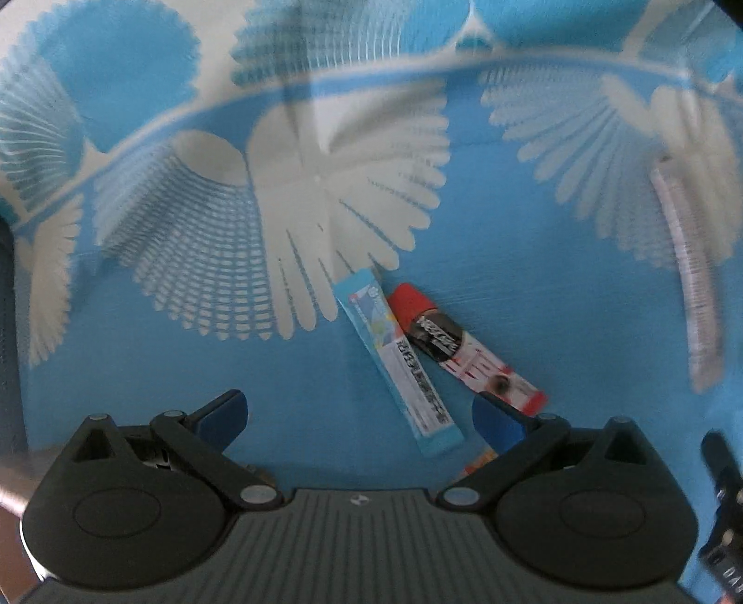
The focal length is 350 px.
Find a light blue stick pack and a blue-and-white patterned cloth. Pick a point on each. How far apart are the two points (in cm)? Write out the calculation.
Light blue stick pack: pixel (399, 357), depth ≈ 17.6 cm
Blue-and-white patterned cloth: pixel (533, 279), depth ≈ 16.8 cm
Difference in the image plane ≈ 8.3 cm
Depth difference = 17.6 - 16.8 = 0.8 cm
Distance = sqrt(difference in the image plane^2 + depth difference^2) = sqrt(8.3^2 + 0.8^2) = 8.3 cm
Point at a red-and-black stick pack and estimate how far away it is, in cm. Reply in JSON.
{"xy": [460, 349], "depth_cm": 17.1}
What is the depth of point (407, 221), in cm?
18.4
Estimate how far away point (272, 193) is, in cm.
19.7
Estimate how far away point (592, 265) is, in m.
0.16
